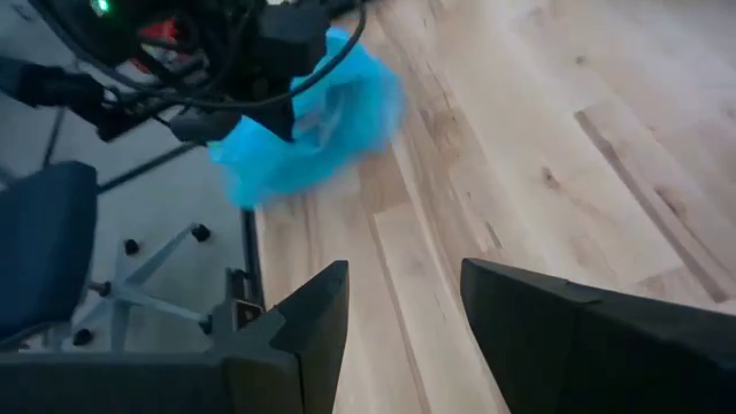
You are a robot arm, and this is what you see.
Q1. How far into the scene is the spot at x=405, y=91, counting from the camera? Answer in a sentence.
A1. The camera is separated from the spot at x=405, y=91 by 45.5 centimetres.

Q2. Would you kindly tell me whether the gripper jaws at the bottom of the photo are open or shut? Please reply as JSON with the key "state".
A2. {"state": "open"}

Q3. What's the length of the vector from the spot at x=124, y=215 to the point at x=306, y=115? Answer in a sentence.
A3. The real-world distance between the spot at x=124, y=215 and the point at x=306, y=115 is approximately 174.6 centimetres.

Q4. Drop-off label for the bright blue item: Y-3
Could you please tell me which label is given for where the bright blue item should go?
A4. The bright blue item should go to Y-3.

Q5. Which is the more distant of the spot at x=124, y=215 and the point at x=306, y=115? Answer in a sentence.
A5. Of the spot at x=124, y=215 and the point at x=306, y=115, the one farther from the camera is the spot at x=124, y=215.

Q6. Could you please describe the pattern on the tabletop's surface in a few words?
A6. Wood grain with dark knots

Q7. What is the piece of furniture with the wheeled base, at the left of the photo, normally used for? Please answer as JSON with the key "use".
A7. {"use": "sitting on"}

